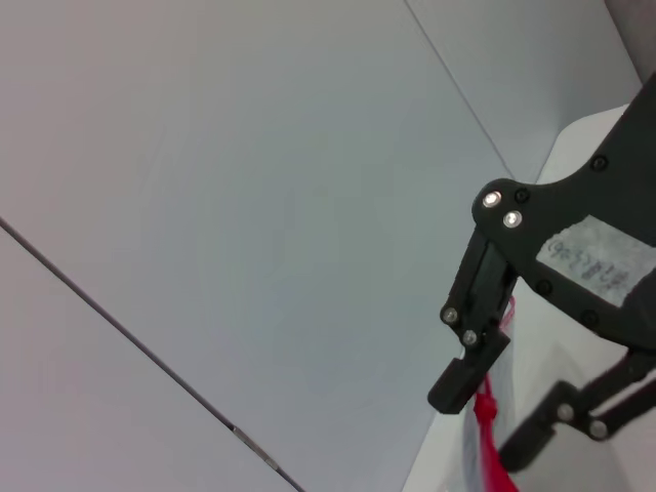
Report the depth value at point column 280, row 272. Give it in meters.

0.456m

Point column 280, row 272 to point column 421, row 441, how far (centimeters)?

21.3cm

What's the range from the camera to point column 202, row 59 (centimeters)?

42.7cm

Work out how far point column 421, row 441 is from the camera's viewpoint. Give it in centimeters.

54.9cm

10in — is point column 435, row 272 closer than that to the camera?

no

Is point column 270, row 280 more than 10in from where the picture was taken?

yes

